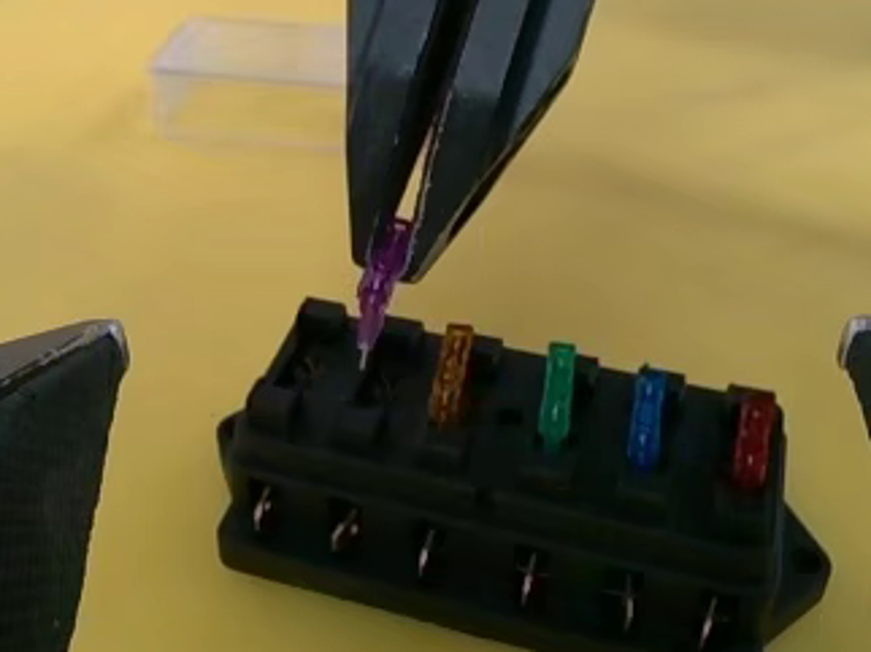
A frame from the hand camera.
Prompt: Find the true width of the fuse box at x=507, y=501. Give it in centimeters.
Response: That'd be about 5.0 cm.

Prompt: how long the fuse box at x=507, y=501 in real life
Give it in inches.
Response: It measures roughly 4.1 in.

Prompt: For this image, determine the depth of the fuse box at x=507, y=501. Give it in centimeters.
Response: The camera is 17.3 cm from the fuse box at x=507, y=501.

